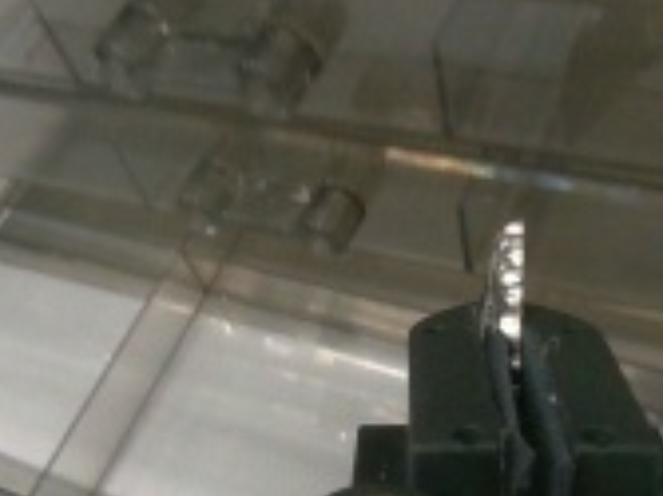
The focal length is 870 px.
In camera coordinates, the surface at 33,283 has a depth of twenty-four centimetres.
In camera coordinates, the surface at 188,29 has a depth of fourteen centimetres.
In camera coordinates, the surface at 188,101 has a depth of fifteen centimetres.
In camera coordinates, the surface at 462,121 has a depth of thirteen centimetres.
In camera coordinates, the surface at 172,319 has a depth of twenty-two centimetres.
